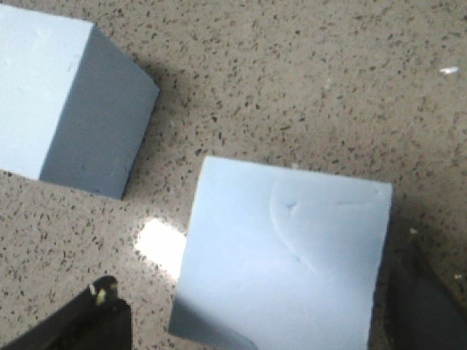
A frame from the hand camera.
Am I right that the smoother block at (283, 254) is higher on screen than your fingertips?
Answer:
yes
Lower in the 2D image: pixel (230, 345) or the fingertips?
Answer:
pixel (230, 345)
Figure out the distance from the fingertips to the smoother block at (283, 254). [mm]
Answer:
16
